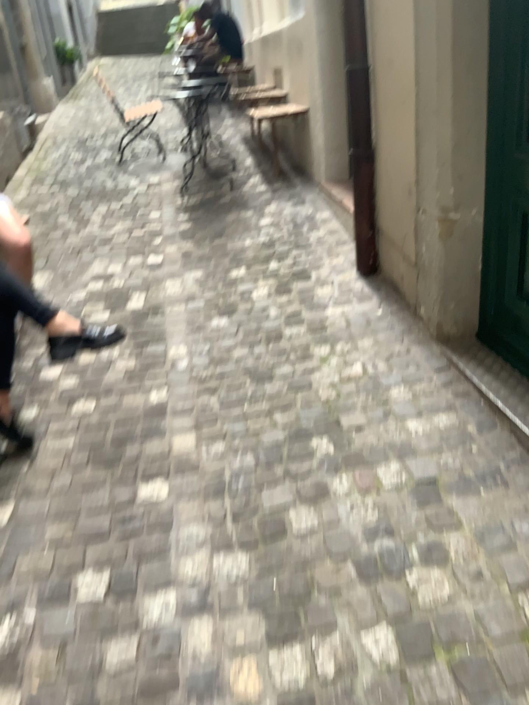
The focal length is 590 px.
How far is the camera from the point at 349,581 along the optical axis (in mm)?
1558

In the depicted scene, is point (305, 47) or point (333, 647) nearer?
point (333, 647)

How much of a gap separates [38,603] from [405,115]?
216 cm

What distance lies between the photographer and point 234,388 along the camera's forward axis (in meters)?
2.37

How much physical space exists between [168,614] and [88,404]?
104 centimetres

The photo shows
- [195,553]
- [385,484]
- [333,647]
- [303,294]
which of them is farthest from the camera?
[303,294]

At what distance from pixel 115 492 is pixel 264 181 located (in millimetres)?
3320

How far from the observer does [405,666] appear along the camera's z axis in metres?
1.35

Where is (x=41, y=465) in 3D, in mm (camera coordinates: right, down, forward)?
(-773, 420, 2057)

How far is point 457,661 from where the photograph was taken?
1.35 metres

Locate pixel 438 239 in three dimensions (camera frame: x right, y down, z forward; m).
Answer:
(0.69, -0.41, 2.33)

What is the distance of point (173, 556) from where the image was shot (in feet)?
5.55

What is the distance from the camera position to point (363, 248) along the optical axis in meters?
3.04

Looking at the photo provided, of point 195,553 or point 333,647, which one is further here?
point 195,553

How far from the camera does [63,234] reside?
13.5 feet

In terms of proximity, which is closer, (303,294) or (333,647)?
(333,647)

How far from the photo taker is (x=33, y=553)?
5.65 ft

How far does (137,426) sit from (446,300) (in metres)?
1.34

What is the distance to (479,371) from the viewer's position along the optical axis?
2.26 m

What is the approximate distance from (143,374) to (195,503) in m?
0.82

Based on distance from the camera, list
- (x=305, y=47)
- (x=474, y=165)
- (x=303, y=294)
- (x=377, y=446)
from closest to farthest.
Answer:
(x=377, y=446), (x=474, y=165), (x=303, y=294), (x=305, y=47)

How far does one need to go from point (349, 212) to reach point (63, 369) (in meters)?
1.97

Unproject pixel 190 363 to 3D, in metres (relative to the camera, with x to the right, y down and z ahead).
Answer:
(-0.32, 0.08, 2.56)
